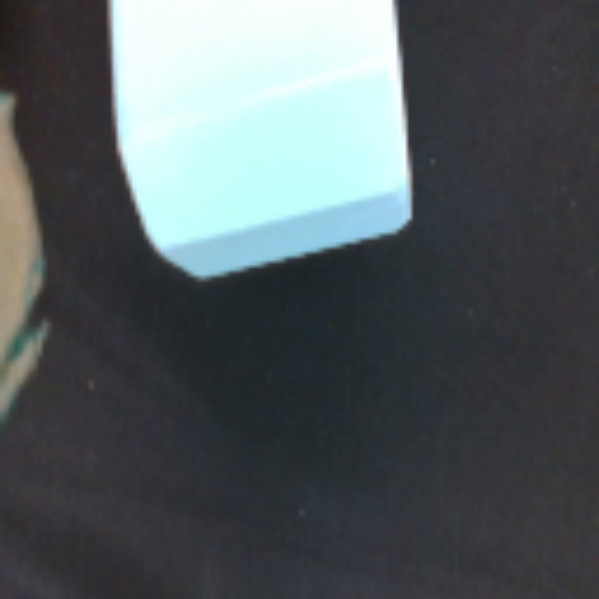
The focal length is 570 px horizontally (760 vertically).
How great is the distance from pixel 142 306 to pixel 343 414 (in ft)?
0.251

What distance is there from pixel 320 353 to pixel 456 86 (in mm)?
77

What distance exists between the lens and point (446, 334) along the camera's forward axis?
196mm

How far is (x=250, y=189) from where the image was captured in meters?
0.105

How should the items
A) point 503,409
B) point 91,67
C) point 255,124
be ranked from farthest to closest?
point 503,409 → point 91,67 → point 255,124

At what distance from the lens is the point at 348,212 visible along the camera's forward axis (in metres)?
0.110

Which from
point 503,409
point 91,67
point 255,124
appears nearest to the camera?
point 255,124

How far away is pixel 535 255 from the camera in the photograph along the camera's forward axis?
0.186m

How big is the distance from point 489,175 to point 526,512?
0.117 meters

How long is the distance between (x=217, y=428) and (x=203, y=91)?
122 millimetres

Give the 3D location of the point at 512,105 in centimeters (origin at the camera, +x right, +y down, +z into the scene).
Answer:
(6.1, -4.3, 16.5)

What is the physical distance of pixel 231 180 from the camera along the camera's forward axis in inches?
4.11

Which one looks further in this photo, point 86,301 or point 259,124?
point 86,301

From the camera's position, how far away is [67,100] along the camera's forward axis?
0.158m

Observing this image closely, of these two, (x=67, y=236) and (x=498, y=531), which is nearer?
(x=67, y=236)

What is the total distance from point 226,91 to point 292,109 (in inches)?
0.46

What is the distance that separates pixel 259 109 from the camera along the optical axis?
0.099m

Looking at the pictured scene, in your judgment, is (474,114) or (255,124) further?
(474,114)

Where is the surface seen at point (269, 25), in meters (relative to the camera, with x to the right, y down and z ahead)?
(-0.005, -0.036, 0.100)

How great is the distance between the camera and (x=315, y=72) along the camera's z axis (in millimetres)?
98

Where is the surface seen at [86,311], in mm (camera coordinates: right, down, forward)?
(-68, 1, 183)

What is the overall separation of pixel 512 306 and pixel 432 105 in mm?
63

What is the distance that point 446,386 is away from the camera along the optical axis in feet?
0.673
